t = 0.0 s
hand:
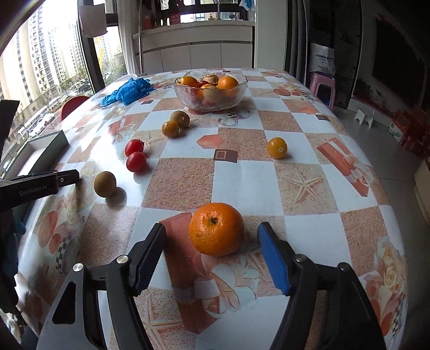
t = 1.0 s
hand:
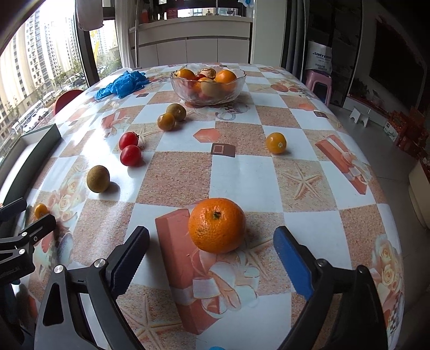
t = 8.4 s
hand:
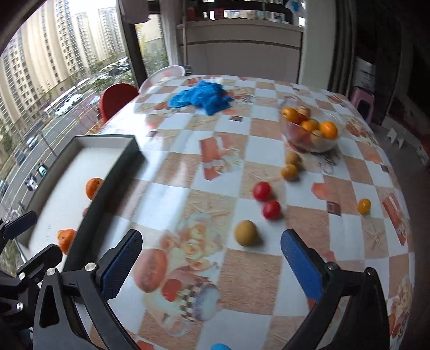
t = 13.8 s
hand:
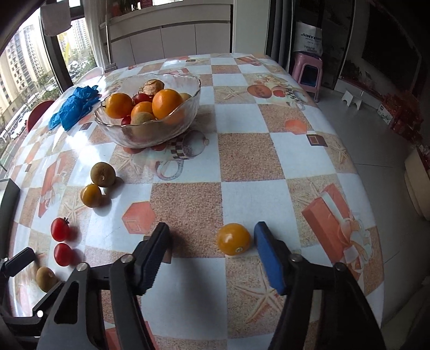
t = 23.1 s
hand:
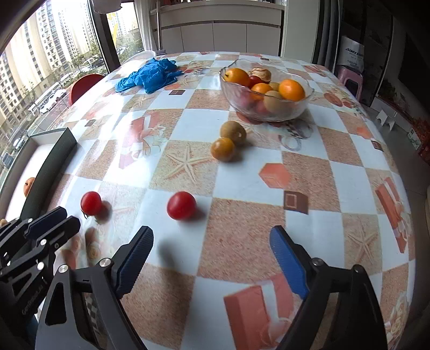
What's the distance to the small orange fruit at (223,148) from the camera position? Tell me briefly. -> 148 mm or so.
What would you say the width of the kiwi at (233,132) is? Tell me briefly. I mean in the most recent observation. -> I'd say 27 mm.
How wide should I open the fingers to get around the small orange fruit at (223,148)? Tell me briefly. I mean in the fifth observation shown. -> About 23 mm, judging by the image.
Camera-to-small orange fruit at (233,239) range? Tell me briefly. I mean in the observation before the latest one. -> Approximately 101 mm.
